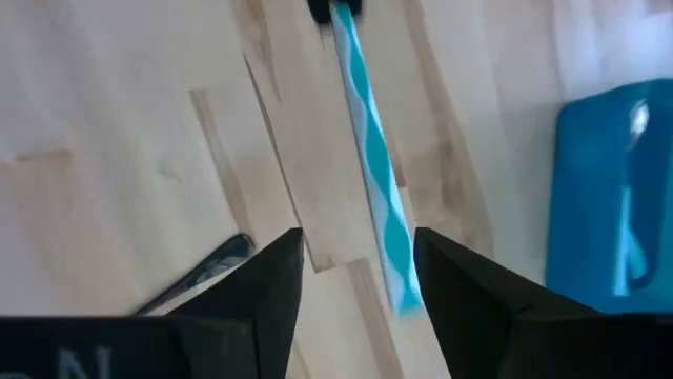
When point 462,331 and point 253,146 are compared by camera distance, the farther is point 253,146.
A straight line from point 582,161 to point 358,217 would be 6.6 inches long.
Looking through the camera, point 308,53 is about 9.5 inches away.
